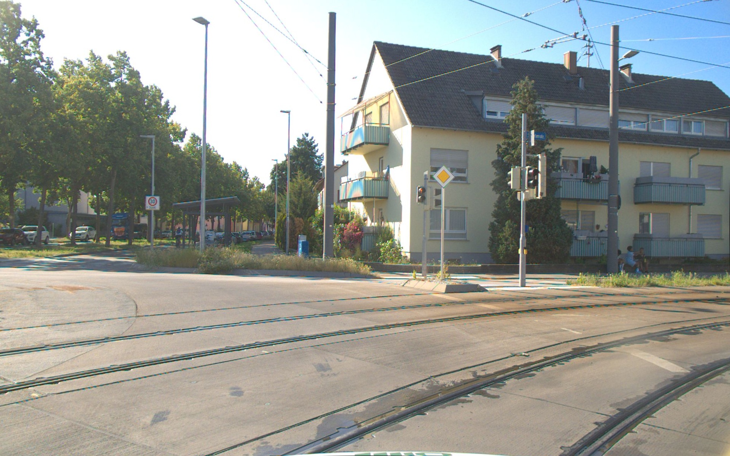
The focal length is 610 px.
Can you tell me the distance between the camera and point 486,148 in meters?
31.3

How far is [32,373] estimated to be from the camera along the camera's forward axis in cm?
597

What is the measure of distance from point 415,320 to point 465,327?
88 centimetres

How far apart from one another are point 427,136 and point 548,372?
24.3 meters

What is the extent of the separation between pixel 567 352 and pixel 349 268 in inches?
537

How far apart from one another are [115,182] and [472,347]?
134 ft

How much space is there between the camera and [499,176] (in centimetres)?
2722

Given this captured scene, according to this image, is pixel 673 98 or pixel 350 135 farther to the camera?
pixel 673 98

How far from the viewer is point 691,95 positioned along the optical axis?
1596 inches

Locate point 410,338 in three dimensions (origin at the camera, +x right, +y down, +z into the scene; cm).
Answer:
(55, 149, 846)

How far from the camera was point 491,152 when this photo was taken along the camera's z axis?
31367mm

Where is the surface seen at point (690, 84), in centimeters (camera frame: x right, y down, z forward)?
(2187, -915, 4199)

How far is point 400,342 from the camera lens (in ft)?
26.8

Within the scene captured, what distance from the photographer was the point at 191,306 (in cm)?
1078

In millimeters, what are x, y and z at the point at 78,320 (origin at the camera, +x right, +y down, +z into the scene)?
(-4256, 1329, 8930)

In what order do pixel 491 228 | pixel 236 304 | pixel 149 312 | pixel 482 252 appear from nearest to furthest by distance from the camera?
1. pixel 149 312
2. pixel 236 304
3. pixel 491 228
4. pixel 482 252

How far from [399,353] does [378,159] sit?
28106 mm

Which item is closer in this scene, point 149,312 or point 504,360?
point 504,360

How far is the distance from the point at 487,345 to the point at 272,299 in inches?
210

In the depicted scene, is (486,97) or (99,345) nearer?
(99,345)

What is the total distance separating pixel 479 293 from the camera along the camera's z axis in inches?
570

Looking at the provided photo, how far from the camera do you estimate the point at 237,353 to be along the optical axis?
7233mm

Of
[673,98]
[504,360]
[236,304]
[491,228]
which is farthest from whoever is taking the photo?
[673,98]
